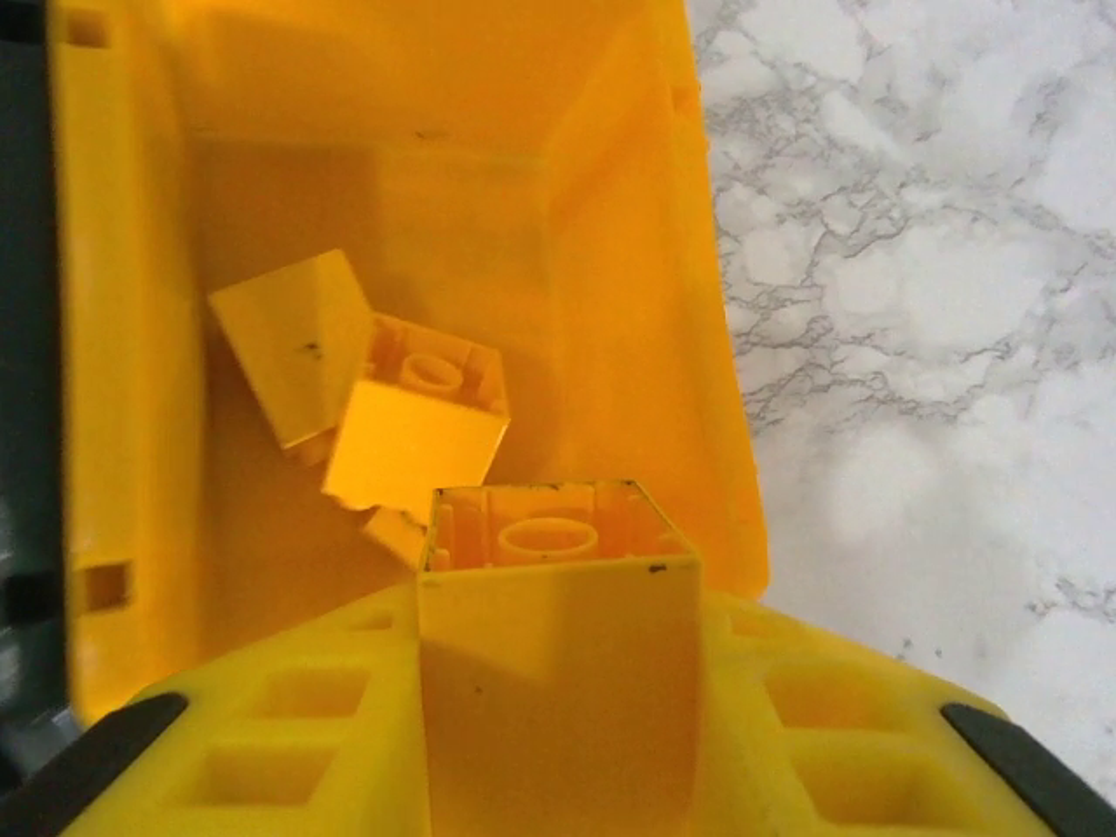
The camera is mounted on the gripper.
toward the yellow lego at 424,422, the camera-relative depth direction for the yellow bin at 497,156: closer
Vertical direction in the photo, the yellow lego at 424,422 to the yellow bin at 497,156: up.
